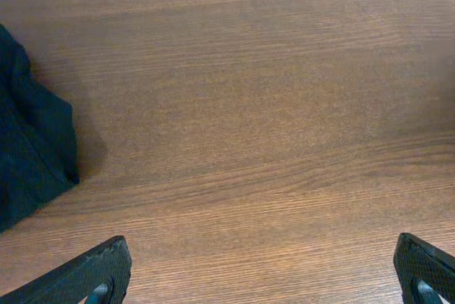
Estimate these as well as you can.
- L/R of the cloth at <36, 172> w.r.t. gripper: Left
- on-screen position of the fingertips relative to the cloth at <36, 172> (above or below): Below
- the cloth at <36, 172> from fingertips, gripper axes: 21.7 cm to the left, 5.8 cm down, 15.1 cm forward
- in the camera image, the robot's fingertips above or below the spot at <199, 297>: Above
